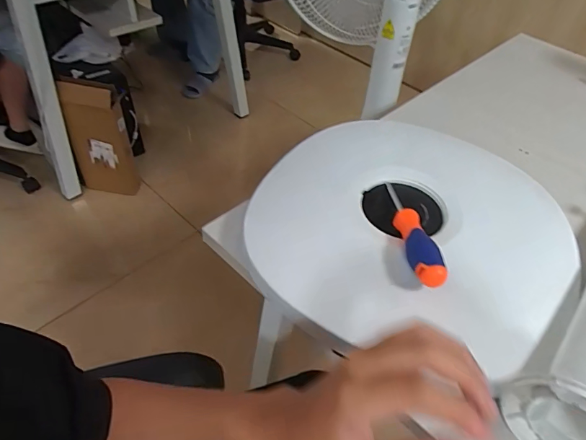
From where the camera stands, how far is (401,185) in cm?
54.5

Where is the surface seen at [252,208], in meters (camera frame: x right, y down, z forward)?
(-0.049, -0.014, 0.515)

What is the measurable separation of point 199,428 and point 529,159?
0.637 meters

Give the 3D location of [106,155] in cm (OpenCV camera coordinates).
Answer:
(-61.3, -21.3, 138.9)

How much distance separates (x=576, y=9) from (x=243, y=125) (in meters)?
1.436

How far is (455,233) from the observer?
0.485 metres

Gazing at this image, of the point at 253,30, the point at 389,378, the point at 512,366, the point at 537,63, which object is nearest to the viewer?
the point at 389,378

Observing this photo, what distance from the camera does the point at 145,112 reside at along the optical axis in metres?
1.861

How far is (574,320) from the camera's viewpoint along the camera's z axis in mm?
406

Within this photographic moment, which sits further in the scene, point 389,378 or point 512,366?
point 512,366

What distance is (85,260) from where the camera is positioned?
1339 millimetres

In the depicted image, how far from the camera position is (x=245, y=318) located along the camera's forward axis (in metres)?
1.278

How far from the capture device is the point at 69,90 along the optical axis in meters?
1.254

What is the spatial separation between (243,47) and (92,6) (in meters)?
1.099

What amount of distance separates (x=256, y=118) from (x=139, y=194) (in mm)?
724

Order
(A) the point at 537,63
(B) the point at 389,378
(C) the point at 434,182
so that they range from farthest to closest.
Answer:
1. (A) the point at 537,63
2. (C) the point at 434,182
3. (B) the point at 389,378

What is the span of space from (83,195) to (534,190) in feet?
4.600

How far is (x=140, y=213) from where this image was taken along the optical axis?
145.7cm

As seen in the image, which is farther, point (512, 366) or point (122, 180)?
point (122, 180)

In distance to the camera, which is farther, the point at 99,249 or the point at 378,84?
the point at 99,249

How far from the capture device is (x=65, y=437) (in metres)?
0.354

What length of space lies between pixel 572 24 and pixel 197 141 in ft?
5.286

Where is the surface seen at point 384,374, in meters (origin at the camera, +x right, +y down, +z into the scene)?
(0.054, 0.090, 0.240)
